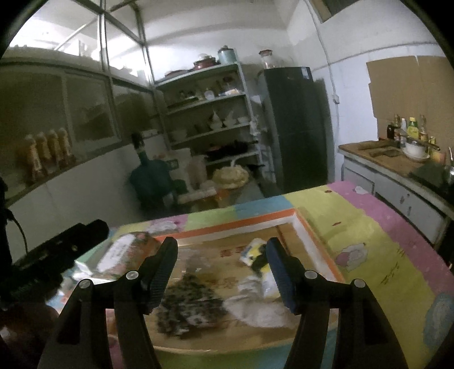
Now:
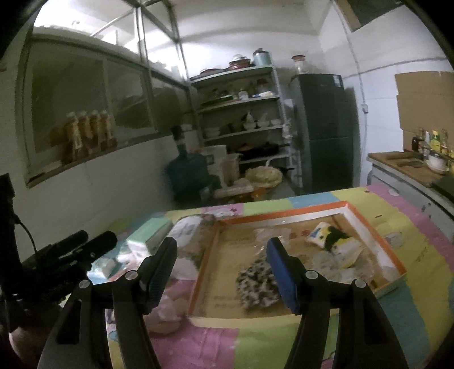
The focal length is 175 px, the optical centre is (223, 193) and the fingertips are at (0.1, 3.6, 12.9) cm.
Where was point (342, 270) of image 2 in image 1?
[262, 305]
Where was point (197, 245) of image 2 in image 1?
[124, 266]
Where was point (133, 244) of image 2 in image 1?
[79, 264]
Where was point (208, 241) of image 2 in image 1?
[137, 262]
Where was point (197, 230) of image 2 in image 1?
[127, 251]
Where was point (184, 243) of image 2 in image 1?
[113, 264]
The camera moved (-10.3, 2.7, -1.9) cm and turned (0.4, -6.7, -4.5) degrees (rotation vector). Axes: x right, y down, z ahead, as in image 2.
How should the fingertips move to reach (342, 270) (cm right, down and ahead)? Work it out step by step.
In image 1: (262, 305)
Lens distortion: too large to triangulate
Depth: about 17.3 cm
Right of the camera: about 15.5 cm
Down from the camera: about 9.9 cm
Offset = (right, down, depth) - fingertips = (15.5, 9.9, 17.3) - (0.1, 3.6, 12.9) = (15.4, 6.3, 4.4) cm
Between the fingers? no
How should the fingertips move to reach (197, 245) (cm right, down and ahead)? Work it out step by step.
In image 1: (124, 266)
Lens distortion: too large to triangulate
Depth: about 27.7 cm
Right of the camera: about -4.2 cm
Down from the camera: about 8.4 cm
Offset = (right, down, depth) - fingertips = (-4.2, 8.4, 27.7) - (0.1, 3.6, 12.9) = (-4.3, 4.8, 14.8) cm
Between the fingers? no
